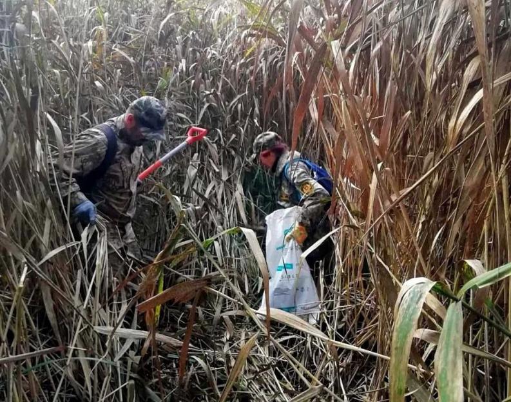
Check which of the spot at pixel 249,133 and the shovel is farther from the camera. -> The spot at pixel 249,133
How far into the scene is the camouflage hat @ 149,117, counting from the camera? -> 13.7 feet
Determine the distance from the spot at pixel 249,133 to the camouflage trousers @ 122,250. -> 4.3 feet
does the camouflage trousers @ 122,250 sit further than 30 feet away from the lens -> No
